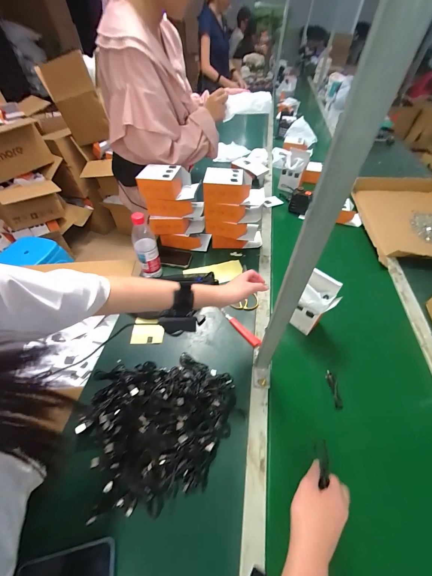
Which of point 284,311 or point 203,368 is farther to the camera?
point 203,368

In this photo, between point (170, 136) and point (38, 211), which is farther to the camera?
point (38, 211)

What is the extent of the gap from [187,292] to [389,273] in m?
0.749

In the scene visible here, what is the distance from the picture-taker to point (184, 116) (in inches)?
30.94

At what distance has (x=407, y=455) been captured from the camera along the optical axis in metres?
0.564

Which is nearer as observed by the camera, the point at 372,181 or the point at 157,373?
the point at 157,373

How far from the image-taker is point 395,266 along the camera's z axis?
0.799m

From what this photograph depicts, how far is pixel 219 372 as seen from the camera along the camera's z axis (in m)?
0.570

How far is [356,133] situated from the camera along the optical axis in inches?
7.51

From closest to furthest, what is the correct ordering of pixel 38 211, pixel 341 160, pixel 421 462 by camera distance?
pixel 341 160, pixel 421 462, pixel 38 211

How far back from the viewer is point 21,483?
402mm

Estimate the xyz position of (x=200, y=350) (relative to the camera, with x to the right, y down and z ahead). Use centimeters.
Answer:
(-4.2, 16.6, 61.1)

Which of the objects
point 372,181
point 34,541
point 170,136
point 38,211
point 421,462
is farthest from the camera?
point 38,211

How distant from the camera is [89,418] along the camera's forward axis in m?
0.494

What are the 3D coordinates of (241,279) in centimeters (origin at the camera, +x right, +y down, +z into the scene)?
(5.2, -1.8, 46.6)

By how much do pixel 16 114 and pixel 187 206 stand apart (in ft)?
4.855

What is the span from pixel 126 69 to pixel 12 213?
1341mm

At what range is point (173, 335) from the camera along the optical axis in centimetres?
64.3

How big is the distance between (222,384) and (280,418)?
31.1 cm

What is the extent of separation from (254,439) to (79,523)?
0.372 m

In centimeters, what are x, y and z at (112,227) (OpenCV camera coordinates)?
(-90.4, -52.8, 202.2)

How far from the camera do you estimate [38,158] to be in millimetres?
1483

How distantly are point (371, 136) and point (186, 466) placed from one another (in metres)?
0.557
